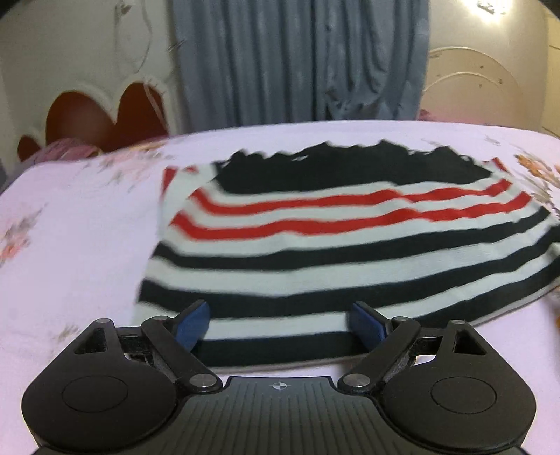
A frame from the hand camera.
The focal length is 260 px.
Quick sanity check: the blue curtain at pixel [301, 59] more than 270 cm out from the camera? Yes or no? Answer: No
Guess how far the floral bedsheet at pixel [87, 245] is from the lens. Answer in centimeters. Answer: About 21.8 cm
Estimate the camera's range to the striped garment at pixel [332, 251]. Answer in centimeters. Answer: About 19.0 cm
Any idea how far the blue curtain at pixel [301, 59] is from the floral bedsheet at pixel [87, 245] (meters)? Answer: About 1.420 m
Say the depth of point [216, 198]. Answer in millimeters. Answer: About 248 mm
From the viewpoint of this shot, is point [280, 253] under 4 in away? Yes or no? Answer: No
